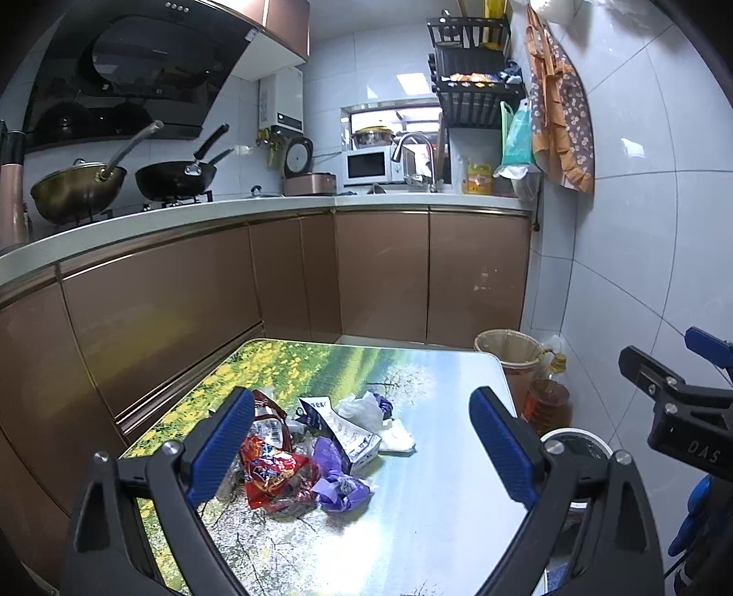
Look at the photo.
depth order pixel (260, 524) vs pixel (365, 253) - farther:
Pixel (365, 253).
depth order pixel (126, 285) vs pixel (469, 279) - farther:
Pixel (469, 279).
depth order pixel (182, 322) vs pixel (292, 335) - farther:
Pixel (292, 335).
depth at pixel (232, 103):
112.8 cm.
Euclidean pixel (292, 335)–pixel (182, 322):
50.8 cm.
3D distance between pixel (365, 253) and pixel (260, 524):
118.5 cm.
